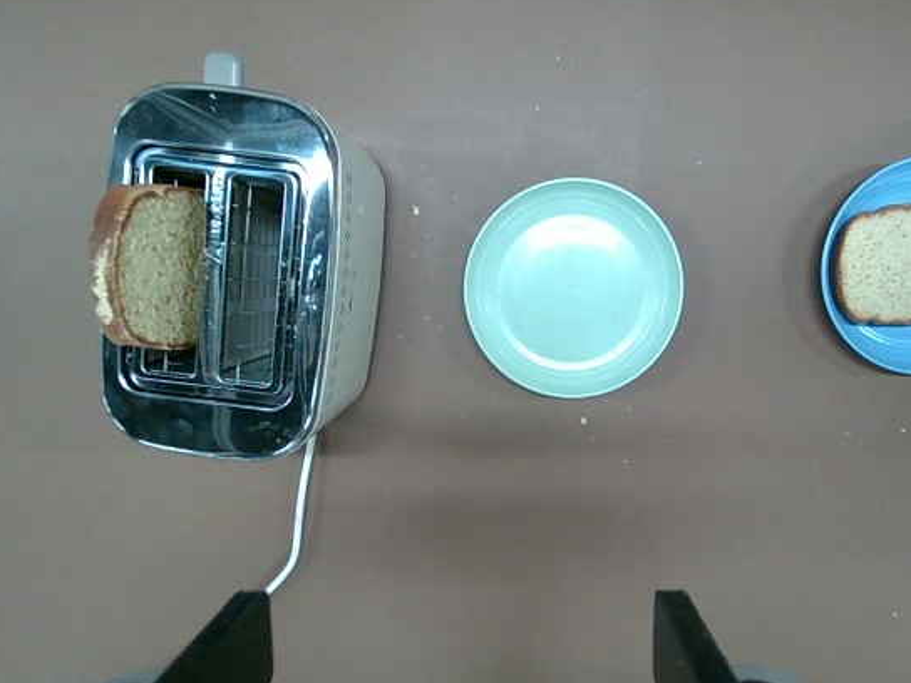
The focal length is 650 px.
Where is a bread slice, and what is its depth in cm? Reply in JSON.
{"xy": [149, 233], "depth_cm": 40.0}
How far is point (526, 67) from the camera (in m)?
0.585
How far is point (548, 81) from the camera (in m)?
0.587
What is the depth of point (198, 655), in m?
0.120
